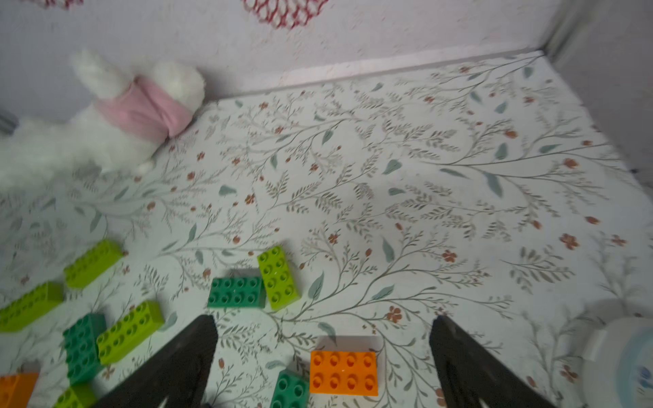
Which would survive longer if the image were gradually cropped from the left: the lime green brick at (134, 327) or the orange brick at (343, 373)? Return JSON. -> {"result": "the orange brick"}
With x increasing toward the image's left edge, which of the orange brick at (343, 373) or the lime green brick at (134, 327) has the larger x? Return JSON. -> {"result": "the lime green brick"}
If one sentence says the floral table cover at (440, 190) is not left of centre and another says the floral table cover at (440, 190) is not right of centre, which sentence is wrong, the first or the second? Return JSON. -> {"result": "the second"}
